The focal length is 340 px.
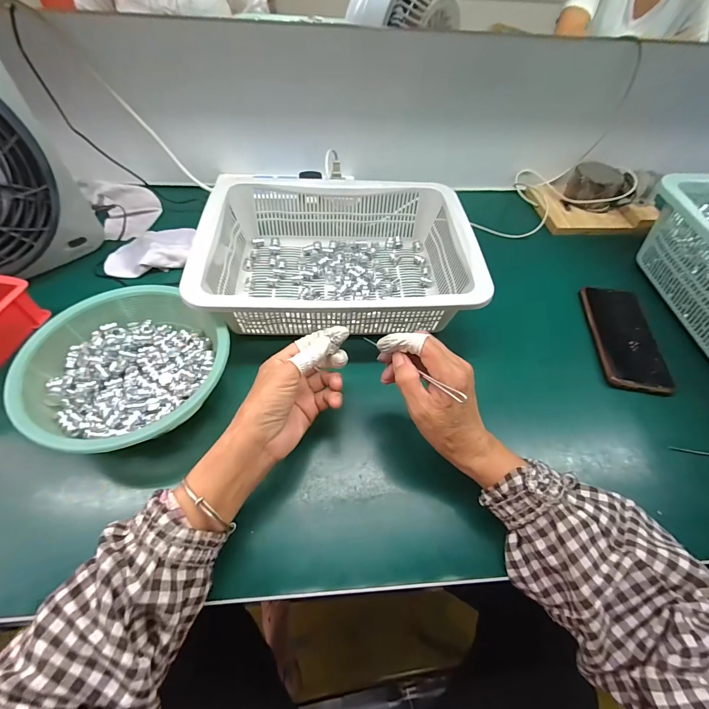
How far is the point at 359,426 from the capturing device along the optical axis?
0.425 m

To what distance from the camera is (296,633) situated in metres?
0.827

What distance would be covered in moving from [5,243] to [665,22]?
6.042ft

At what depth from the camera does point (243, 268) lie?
481 millimetres

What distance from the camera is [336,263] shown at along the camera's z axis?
0.500 metres

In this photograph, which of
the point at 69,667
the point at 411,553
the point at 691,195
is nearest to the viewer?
the point at 69,667

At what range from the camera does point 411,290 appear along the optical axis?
489 mm

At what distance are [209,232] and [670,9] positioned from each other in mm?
1635

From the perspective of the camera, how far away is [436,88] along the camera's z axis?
2.179ft

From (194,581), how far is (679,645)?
32.7cm

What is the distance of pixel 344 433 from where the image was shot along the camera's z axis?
420mm

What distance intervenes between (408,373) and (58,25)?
0.635m

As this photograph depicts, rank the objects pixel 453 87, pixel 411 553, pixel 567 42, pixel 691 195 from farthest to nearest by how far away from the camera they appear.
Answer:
pixel 453 87, pixel 567 42, pixel 691 195, pixel 411 553

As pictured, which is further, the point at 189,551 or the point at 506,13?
the point at 506,13

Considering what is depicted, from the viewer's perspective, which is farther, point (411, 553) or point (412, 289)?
point (412, 289)

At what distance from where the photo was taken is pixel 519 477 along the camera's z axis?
0.277 metres

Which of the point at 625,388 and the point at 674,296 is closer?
the point at 625,388

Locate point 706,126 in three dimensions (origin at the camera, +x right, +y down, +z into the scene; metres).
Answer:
(1.133, -0.735, 1.102)

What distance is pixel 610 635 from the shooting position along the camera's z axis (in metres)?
0.251

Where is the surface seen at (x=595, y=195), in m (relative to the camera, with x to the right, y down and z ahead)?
(0.420, -0.277, 0.598)

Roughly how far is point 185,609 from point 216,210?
0.410 m

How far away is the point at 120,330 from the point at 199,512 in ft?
0.848

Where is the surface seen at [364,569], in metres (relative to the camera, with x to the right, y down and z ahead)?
(0.009, 0.185, 0.294)
